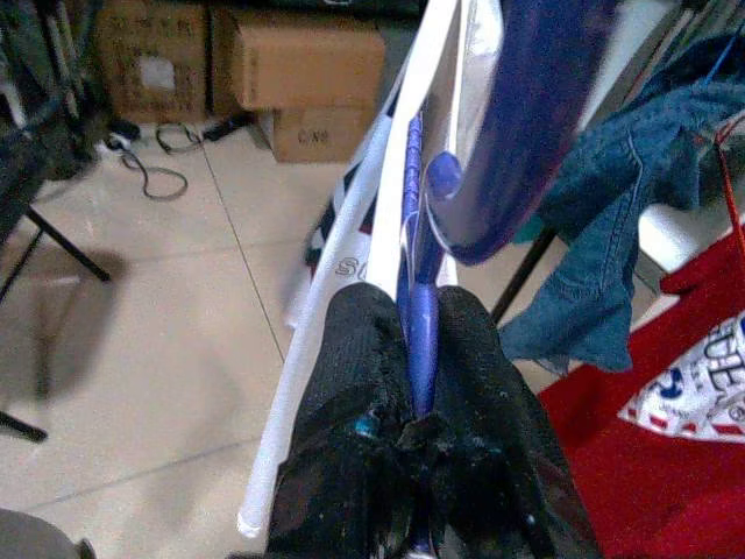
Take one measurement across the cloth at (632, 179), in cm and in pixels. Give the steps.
Actual span ≈ 36.7 cm
Opposite edges: (553, 360), (689, 49)
Span in the image = √((689 − 553)² + (360 − 49)²) = 339 px
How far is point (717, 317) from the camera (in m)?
0.485
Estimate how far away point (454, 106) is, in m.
0.147
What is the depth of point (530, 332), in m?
0.539
